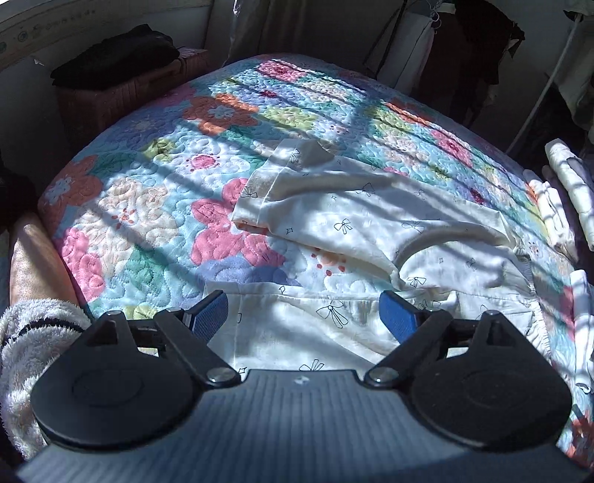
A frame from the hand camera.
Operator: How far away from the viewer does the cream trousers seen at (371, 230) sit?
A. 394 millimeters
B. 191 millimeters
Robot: A.
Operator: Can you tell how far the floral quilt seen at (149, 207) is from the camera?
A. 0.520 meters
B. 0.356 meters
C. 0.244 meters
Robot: B.
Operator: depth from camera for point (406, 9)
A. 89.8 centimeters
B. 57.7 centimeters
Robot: A.
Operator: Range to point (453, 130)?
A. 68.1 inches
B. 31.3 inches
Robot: B.
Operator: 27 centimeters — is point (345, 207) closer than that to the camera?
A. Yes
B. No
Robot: B.
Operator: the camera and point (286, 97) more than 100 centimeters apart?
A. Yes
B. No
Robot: B.
